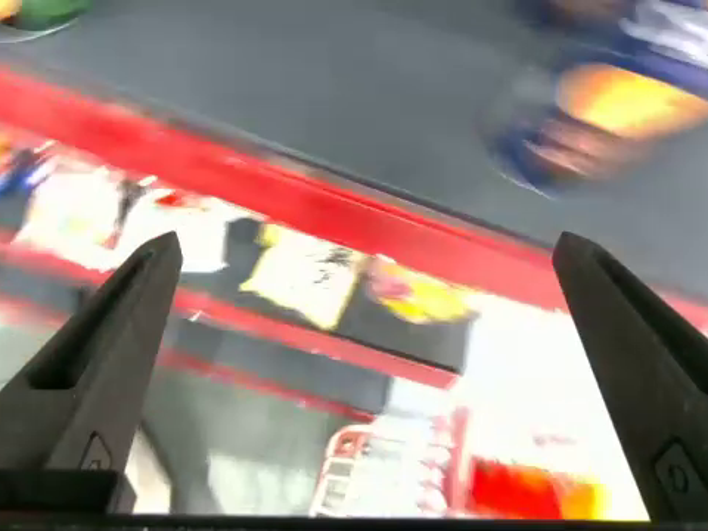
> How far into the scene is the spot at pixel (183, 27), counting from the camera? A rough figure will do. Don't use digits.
Eleven inches
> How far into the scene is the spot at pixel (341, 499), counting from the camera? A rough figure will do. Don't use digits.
Forty-two inches
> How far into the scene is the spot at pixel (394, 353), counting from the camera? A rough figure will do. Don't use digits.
Twenty-seven inches
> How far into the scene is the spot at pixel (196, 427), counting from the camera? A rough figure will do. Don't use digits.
Forty-two inches
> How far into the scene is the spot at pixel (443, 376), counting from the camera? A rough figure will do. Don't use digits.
Twenty-eight inches
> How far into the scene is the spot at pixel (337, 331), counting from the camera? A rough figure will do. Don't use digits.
Twenty-seven inches
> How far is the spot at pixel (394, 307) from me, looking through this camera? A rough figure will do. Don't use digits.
Twenty-seven inches
